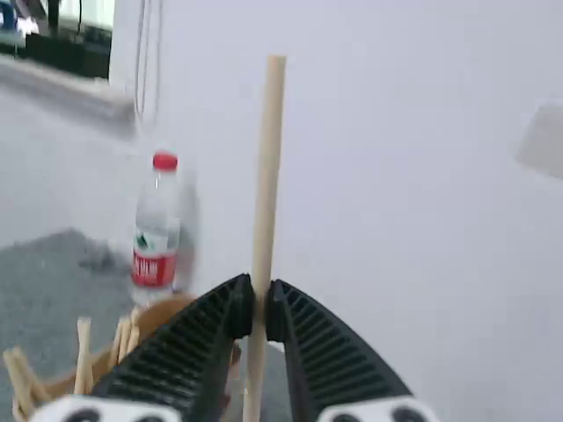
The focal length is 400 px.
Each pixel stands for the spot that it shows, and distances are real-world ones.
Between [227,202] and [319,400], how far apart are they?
494 mm

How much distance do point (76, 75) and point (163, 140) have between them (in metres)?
0.263

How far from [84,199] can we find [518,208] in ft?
2.171

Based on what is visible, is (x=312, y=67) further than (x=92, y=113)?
No

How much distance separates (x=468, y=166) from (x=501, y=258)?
10.1 cm

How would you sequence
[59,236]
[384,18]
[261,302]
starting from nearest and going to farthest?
[261,302] < [384,18] < [59,236]

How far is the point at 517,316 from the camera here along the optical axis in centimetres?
42.1

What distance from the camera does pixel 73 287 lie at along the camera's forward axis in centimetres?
61.6

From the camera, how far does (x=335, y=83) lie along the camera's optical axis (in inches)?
18.04

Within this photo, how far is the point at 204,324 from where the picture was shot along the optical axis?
0.333ft

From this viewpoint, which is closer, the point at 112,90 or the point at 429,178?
the point at 429,178

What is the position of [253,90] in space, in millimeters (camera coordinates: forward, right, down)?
(509, -30, -149)

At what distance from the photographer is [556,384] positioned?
16.40 inches

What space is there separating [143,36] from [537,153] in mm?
510

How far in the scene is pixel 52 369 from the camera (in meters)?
0.469

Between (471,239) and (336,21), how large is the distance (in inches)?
10.98

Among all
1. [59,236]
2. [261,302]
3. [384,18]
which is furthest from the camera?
[59,236]

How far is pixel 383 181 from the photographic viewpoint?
1.497ft

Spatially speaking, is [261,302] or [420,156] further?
[420,156]

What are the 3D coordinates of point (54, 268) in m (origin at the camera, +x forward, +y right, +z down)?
(0.656, -0.365, 0.100)

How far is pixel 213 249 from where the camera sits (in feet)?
1.954

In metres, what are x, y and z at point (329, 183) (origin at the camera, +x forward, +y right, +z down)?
(0.487, 0.063, -0.029)

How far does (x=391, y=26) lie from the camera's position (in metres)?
0.418
